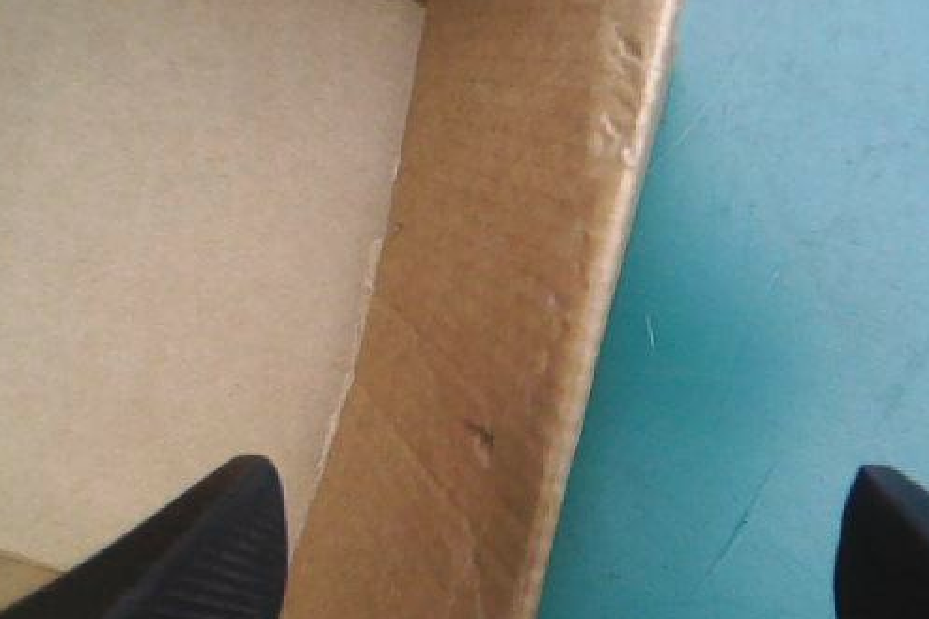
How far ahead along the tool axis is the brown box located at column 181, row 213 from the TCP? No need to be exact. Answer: It's 0.14 m.
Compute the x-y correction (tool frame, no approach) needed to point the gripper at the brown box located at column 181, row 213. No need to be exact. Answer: Roughly 0.10 m to the left and 0.00 m up.
